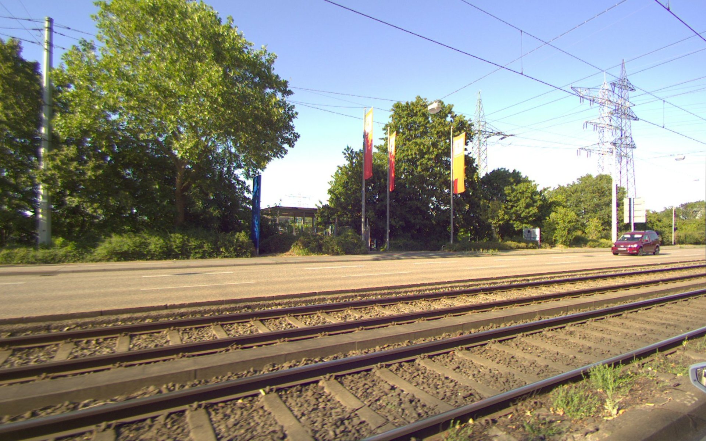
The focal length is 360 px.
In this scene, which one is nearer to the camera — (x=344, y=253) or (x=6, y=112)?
(x=6, y=112)

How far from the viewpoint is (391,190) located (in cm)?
3515

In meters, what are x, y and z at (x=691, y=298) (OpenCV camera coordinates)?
(8.24, 1.78, 8.90)

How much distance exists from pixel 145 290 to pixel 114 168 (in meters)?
16.2

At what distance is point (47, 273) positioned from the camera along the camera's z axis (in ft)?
44.5

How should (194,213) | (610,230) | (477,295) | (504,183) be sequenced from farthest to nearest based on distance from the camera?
(610,230), (504,183), (194,213), (477,295)

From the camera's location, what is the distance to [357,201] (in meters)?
32.3

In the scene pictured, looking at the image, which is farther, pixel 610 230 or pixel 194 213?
pixel 610 230

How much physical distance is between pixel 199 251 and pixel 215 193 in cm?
388

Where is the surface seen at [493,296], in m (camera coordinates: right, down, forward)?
(3.57, 1.81, 9.39)

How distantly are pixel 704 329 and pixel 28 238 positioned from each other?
27555mm

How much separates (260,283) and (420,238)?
25.7m

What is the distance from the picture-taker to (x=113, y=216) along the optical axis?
19.1 meters

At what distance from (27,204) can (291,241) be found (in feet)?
44.7

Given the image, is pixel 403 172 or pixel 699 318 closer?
pixel 699 318

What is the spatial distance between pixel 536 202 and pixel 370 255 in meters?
26.1

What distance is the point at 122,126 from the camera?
679 inches

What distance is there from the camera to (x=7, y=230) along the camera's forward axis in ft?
64.5

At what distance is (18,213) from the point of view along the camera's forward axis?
17.8m

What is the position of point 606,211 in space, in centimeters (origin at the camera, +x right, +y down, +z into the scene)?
(3568, -154, 5140)

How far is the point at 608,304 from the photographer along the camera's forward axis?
320 inches

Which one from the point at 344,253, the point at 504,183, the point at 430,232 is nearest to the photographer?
the point at 344,253

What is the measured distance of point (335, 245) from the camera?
2371 cm
